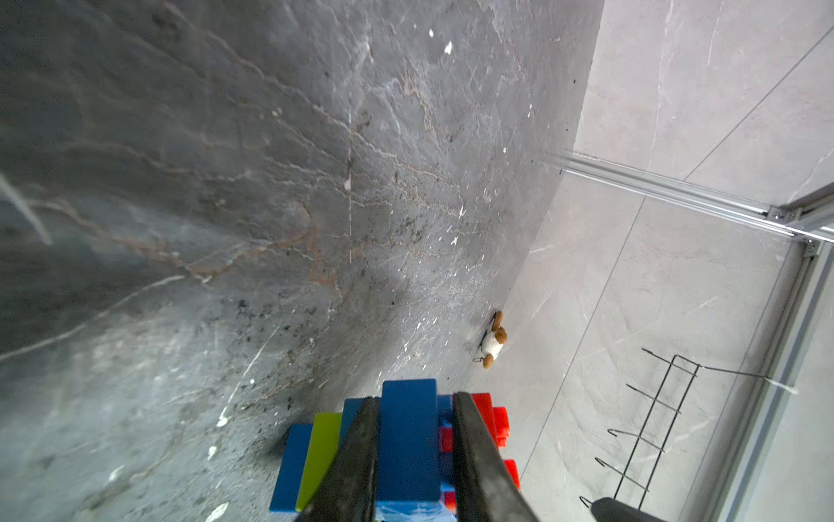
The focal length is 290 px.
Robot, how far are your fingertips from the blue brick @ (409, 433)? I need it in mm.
8 millimetres.

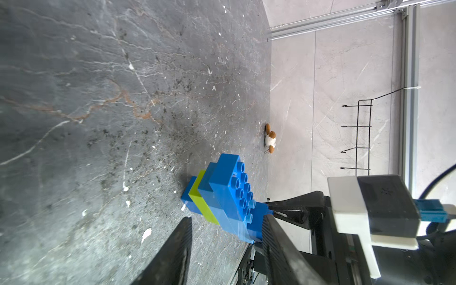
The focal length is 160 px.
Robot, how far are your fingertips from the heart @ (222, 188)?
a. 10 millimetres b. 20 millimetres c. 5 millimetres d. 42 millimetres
d.

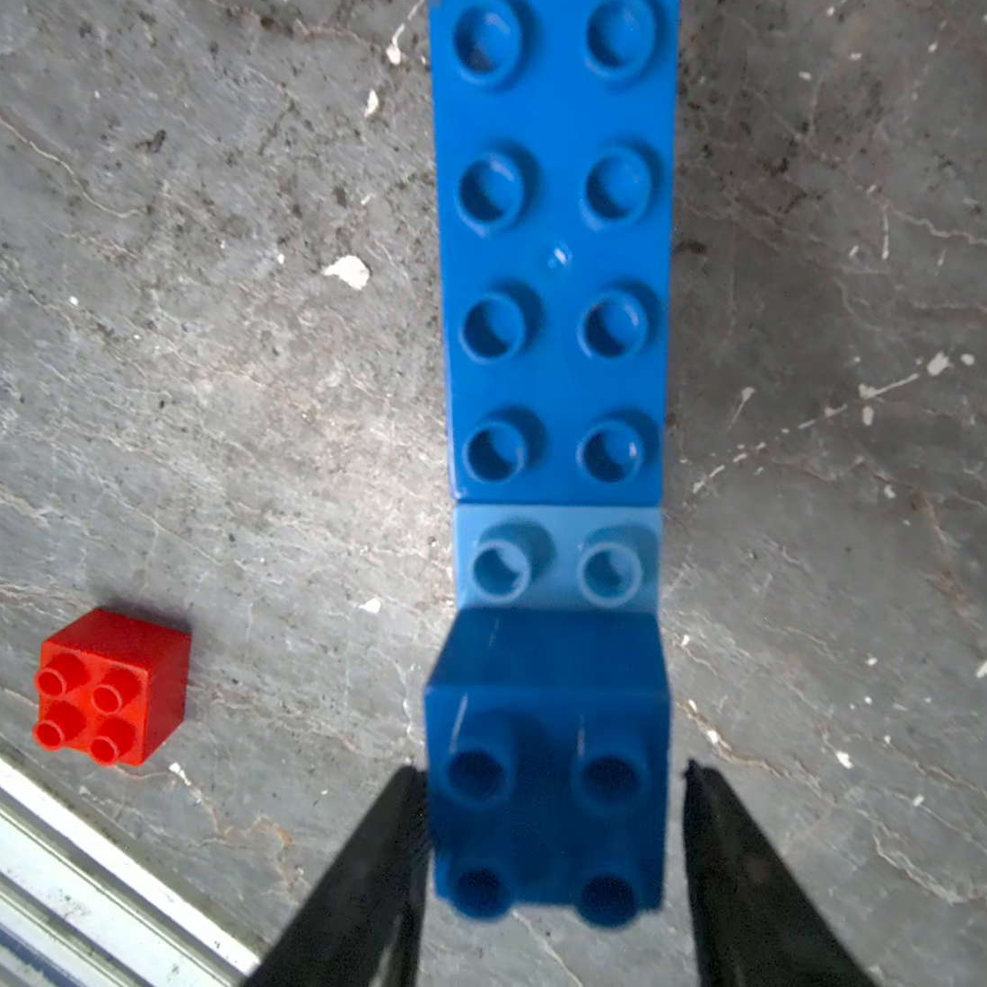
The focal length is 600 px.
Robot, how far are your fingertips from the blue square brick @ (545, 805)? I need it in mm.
15 millimetres.

